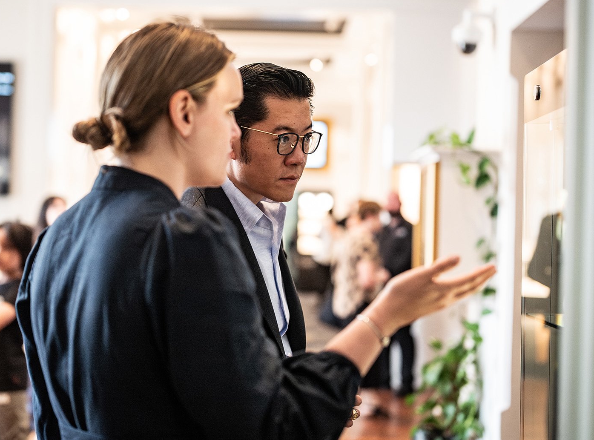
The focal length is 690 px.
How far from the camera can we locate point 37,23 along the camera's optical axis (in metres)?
5.77

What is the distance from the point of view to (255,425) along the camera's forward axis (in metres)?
0.83

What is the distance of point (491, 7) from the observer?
11.8 feet

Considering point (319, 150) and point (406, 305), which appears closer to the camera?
point (406, 305)

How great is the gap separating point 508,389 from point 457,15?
440cm

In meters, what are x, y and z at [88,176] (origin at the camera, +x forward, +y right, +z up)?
(8.20, -2.46, 0.51)

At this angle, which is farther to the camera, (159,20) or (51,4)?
(51,4)

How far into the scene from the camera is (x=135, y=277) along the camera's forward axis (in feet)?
2.80

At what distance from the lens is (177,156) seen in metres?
0.96

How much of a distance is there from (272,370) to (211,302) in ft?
0.38

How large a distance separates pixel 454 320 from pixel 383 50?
3.57 m

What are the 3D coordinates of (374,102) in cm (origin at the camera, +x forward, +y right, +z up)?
(986, 110, 168)

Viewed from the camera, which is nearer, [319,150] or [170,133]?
[170,133]

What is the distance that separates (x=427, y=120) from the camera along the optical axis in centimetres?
584

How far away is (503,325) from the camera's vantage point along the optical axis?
3106 mm

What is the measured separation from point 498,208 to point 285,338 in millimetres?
2248

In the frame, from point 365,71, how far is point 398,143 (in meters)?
6.10

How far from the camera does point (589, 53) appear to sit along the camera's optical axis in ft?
3.98

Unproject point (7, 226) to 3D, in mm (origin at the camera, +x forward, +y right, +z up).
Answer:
(3331, -1387, -31)

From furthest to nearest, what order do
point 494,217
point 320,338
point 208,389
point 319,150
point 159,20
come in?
point 319,150
point 320,338
point 494,217
point 159,20
point 208,389

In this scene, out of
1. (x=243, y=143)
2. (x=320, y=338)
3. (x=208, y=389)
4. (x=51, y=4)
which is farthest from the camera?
(x=320, y=338)

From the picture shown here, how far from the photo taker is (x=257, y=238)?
146cm

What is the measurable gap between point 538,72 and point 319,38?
362 inches
